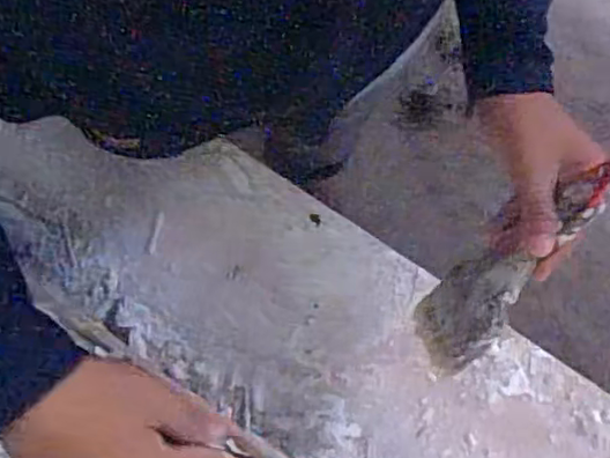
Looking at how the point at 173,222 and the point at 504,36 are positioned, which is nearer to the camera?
the point at 504,36

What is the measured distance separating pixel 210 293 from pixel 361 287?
110mm

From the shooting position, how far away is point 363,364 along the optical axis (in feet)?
1.738

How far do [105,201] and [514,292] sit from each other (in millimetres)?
312

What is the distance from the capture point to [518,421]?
1.685ft

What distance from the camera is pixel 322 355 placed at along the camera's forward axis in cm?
53.1

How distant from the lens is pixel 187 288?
551 mm

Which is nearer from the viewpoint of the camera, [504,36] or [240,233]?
[504,36]

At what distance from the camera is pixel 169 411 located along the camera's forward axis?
15.46 inches

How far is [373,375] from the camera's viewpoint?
52.8 centimetres

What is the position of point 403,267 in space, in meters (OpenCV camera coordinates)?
(0.074, 0.028, 0.539)

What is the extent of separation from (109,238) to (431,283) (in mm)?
241

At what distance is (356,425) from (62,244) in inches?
9.90

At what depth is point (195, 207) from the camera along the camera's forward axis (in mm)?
562

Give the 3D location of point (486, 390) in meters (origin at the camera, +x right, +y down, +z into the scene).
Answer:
(0.131, 0.115, 0.519)

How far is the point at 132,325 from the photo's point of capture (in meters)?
0.544

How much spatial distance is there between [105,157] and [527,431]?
1.216 feet

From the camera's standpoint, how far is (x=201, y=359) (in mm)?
540

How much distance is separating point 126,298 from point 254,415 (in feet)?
0.412

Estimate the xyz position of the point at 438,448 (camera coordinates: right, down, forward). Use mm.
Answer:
(96, 155, 518)
